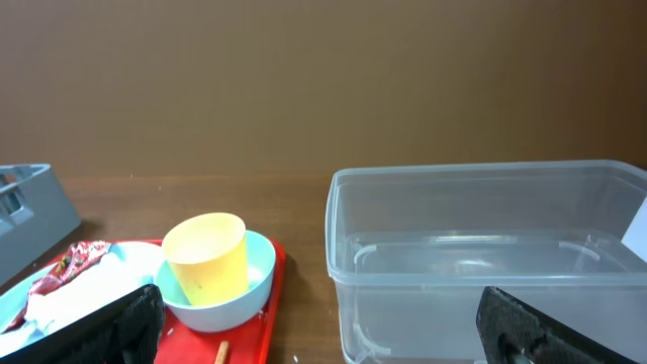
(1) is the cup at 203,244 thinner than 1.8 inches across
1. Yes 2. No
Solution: 2
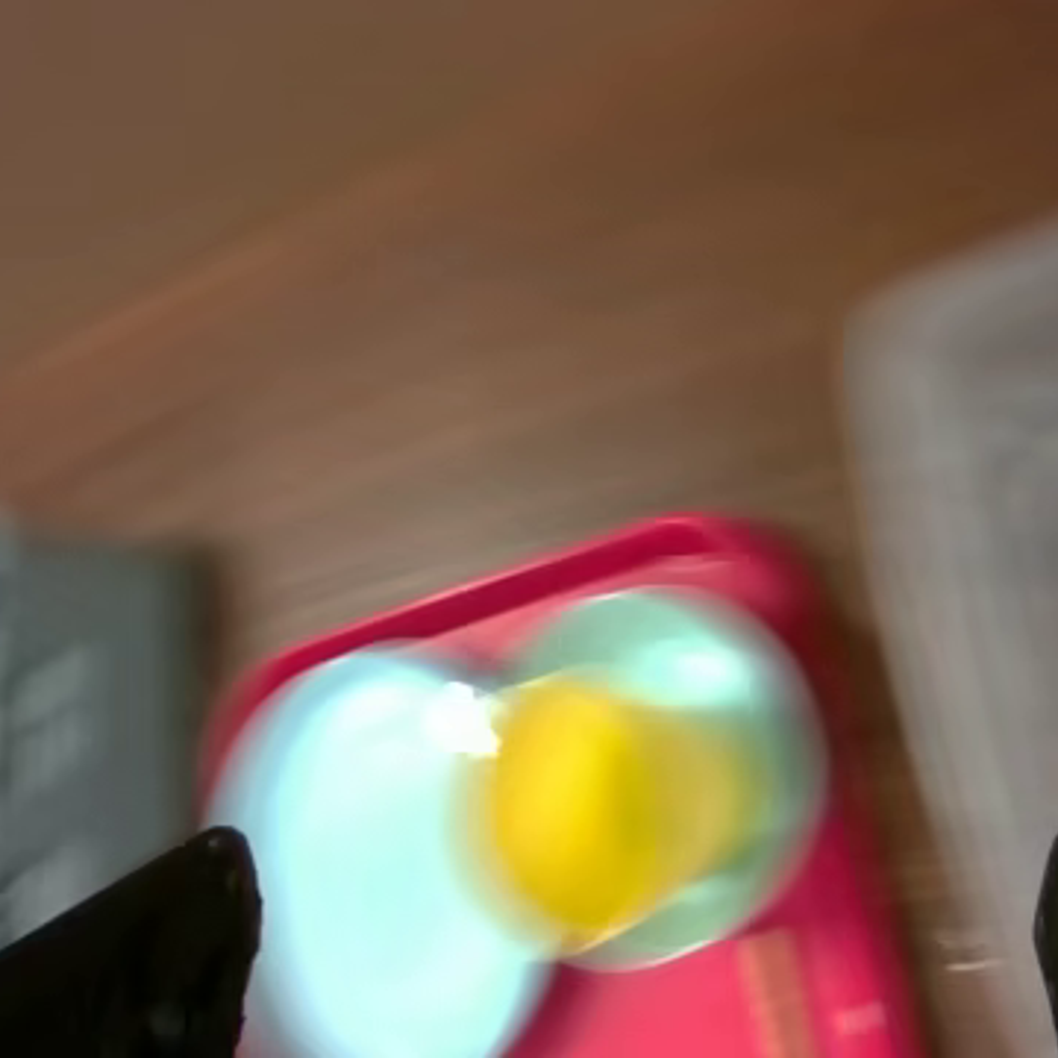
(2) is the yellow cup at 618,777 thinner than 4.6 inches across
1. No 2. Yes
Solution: 2
